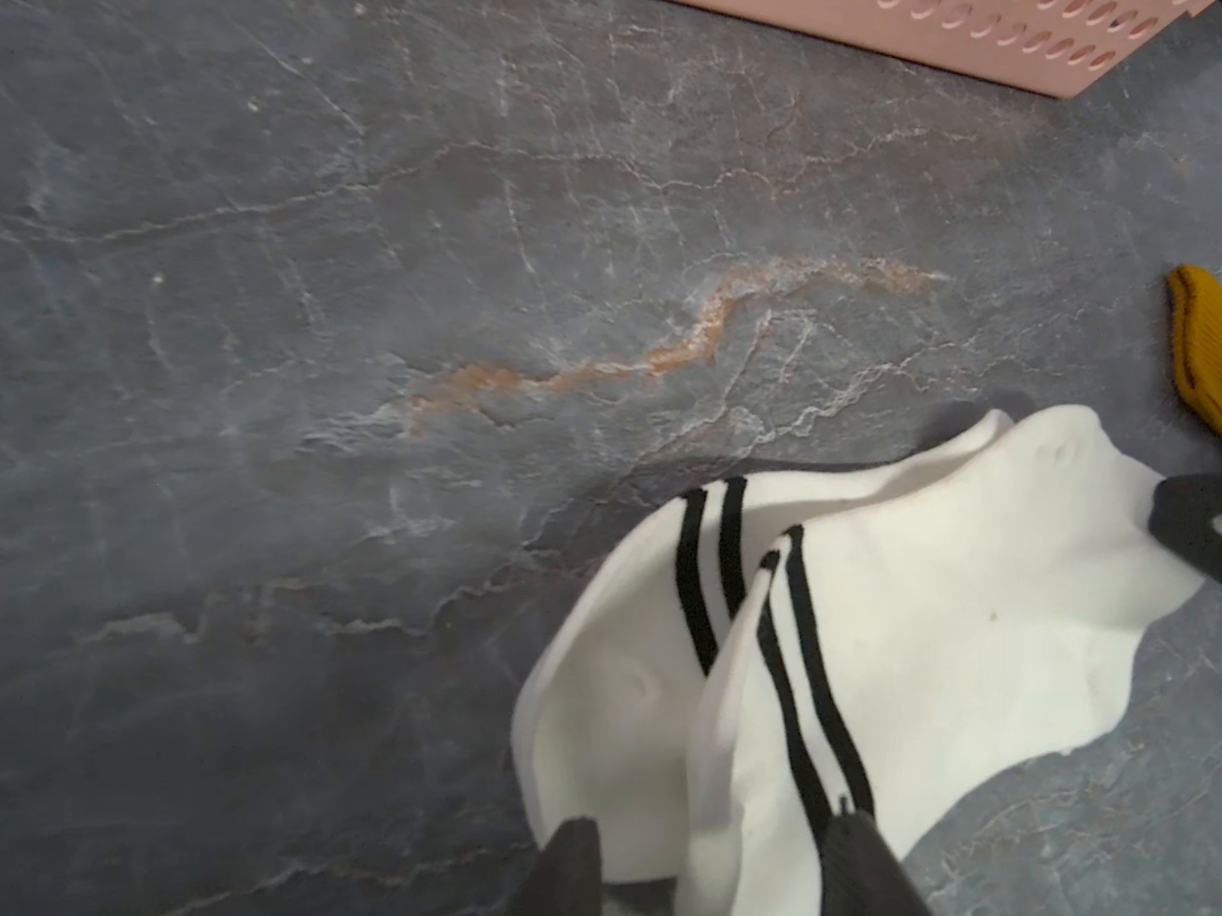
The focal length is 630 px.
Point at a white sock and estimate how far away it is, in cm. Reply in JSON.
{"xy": [946, 616], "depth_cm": 17.0}
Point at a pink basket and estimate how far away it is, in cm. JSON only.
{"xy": [1033, 18], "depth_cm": 21.6}
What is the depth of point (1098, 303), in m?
0.258
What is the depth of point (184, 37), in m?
0.122
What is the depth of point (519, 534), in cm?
13.0
